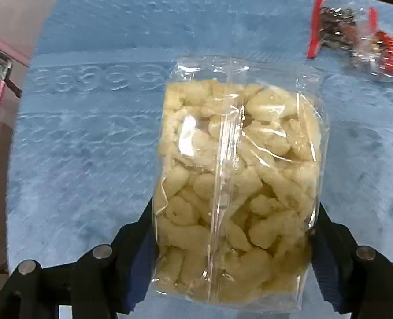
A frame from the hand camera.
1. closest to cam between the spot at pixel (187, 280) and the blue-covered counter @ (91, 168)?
The spot at pixel (187, 280)
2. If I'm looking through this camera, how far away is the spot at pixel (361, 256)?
69 mm
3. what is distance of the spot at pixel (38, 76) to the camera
204 mm
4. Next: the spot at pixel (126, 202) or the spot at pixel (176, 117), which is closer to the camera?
The spot at pixel (176, 117)
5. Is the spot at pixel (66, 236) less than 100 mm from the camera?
Nope
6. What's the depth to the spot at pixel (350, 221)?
167 mm
